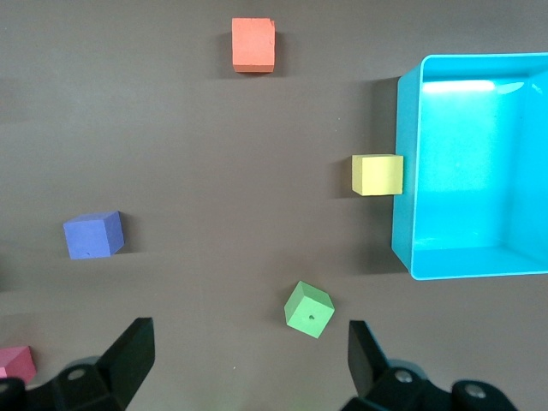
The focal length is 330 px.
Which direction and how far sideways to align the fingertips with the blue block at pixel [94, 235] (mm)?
264 to the left
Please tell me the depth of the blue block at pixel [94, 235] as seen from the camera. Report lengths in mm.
505
